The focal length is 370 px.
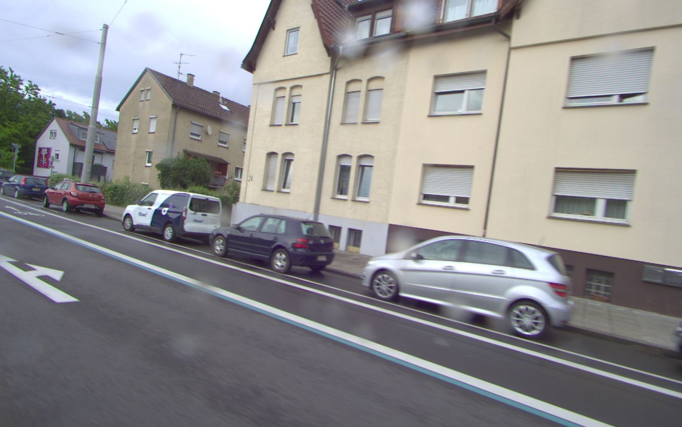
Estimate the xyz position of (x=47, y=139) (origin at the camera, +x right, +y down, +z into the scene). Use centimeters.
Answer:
(-3955, -960, 4914)

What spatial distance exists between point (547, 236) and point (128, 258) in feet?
37.6

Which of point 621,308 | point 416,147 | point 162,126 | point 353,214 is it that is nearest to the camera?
point 621,308

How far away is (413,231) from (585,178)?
5.58 m

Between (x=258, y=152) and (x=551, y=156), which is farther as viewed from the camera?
(x=258, y=152)

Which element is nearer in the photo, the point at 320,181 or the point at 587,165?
the point at 587,165

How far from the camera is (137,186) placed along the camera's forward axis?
26.3 meters

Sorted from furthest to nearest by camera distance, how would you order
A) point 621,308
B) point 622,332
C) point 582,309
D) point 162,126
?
1. point 162,126
2. point 621,308
3. point 582,309
4. point 622,332

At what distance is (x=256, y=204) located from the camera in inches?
745

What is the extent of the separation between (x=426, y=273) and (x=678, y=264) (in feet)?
23.3

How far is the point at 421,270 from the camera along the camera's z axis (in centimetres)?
747

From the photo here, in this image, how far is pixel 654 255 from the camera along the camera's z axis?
967 centimetres

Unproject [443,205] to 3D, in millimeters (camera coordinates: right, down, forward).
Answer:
(3729, -277, 13477)

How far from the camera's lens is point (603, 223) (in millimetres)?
10245

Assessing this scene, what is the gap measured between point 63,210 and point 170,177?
325 inches

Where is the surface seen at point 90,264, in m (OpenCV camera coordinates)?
(-5.04, 0.98, 7.30)

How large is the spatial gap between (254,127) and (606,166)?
15299 mm

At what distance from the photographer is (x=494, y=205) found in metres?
12.0

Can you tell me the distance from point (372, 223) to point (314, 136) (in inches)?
195

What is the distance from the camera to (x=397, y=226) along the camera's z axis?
14.3 meters

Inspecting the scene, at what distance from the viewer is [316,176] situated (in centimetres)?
1660

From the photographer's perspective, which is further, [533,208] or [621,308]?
[533,208]

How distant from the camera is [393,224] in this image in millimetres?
14368
